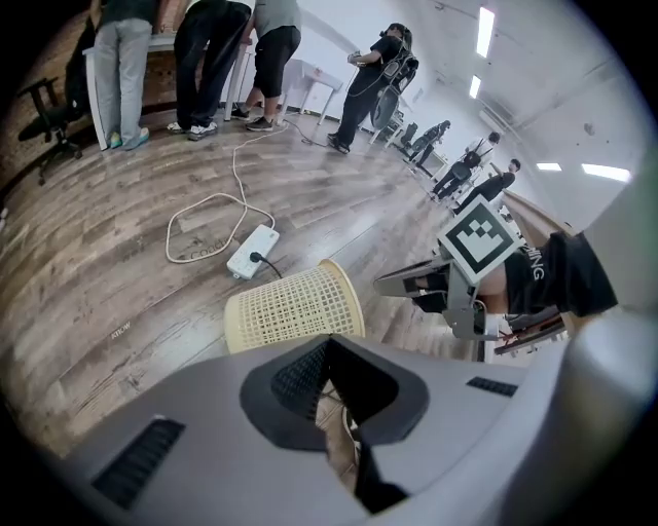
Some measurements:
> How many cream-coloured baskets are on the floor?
One.
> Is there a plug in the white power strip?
Yes, a black one.
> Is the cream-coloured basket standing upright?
No, it's on its side.
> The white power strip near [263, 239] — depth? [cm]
It's about 54.8 cm away.
